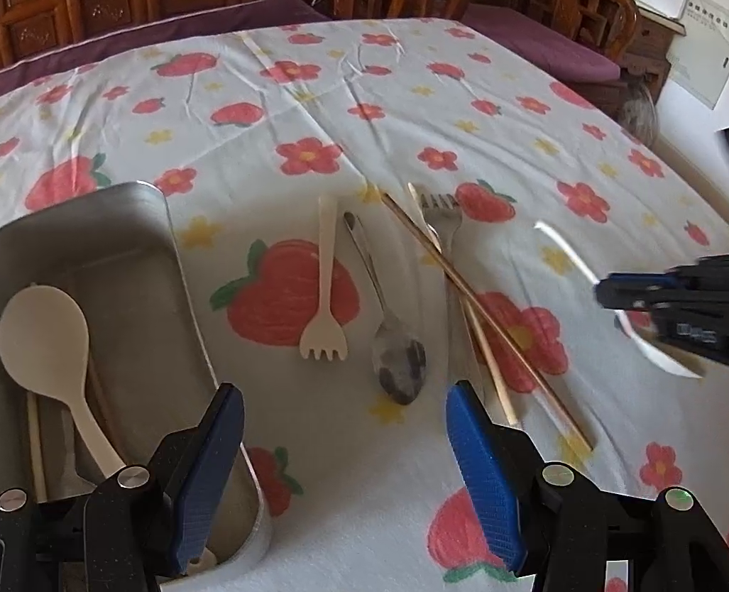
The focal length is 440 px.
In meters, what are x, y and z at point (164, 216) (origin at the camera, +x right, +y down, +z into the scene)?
(-0.114, -0.045, 0.227)

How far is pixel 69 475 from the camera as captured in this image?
16.5 cm

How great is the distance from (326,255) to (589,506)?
22.0 cm

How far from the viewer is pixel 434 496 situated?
0.188 metres

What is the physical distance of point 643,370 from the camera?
24.3 cm

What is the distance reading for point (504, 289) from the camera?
0.894 feet

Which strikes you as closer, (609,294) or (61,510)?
(61,510)

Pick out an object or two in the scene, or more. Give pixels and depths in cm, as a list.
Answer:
- cream rice paddle (52, 358): 17.8 cm
- flowered tablecloth (347, 97): 41.3 cm
- metal fork (443, 223): 30.4 cm
- metal spoon (389, 324): 24.7 cm
- metal tray (149, 239): 25.2 cm
- cream fork (324, 287): 25.1 cm

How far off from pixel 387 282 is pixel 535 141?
26.0 centimetres

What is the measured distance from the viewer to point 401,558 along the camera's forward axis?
168 millimetres

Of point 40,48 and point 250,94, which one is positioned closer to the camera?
point 250,94

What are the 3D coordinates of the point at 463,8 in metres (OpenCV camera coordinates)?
(0.207, -0.580, 0.731)

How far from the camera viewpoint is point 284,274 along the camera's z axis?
26.1 centimetres

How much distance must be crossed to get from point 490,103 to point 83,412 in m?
0.476

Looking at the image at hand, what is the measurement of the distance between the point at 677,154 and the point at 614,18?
742 mm

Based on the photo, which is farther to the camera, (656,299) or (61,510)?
(656,299)

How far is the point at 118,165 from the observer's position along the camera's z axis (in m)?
0.314

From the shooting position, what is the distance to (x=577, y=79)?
0.930m
